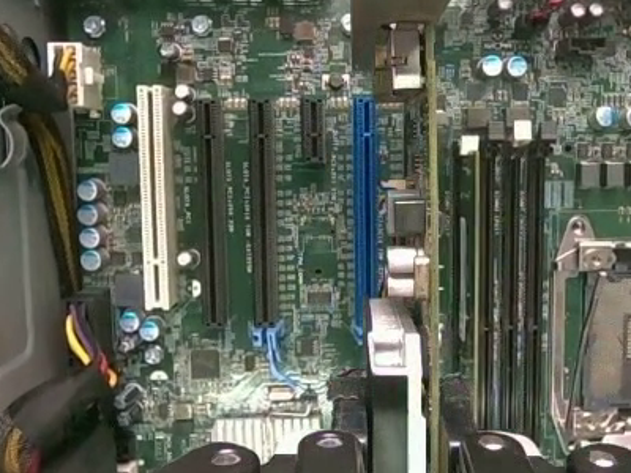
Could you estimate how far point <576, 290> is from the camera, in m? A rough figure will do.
0.25m
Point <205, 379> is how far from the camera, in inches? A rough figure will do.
10in
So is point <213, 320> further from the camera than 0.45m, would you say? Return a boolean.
false
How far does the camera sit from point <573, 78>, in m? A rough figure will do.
0.24m
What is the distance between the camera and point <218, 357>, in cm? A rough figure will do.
26cm
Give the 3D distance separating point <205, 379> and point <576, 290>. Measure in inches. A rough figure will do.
6in
